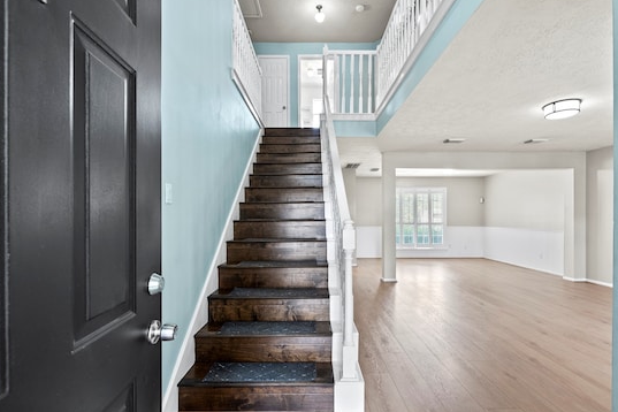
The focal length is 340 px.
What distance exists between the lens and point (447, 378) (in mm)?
2316

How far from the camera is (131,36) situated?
808mm

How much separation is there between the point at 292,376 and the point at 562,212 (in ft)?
23.3

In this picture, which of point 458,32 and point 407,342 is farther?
point 407,342

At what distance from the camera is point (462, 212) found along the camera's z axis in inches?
385

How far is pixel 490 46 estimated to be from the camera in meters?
2.27

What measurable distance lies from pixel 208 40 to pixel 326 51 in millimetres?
2876

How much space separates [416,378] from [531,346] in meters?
1.30

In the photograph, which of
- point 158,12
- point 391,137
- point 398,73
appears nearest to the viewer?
point 158,12

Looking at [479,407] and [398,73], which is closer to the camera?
[479,407]

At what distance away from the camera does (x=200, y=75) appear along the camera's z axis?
7.68ft

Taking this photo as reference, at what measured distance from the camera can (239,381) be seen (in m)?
1.89

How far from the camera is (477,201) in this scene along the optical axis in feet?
32.1

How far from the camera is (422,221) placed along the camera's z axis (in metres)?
9.81

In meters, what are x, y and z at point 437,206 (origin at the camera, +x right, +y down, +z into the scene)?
(3.74, 0.03, 9.82)

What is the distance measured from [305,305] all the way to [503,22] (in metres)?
2.12

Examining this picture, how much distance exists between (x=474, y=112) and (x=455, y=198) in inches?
258

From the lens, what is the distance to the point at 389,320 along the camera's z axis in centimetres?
368

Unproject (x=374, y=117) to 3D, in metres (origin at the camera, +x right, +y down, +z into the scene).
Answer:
(0.97, -1.28, 5.04)

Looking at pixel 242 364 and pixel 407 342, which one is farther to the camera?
pixel 407 342

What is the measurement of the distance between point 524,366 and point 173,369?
2458 millimetres

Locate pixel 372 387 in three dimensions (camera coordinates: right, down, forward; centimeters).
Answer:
(42, 119, 219)

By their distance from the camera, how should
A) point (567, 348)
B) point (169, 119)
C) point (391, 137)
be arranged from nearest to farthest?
point (169, 119) < point (567, 348) < point (391, 137)
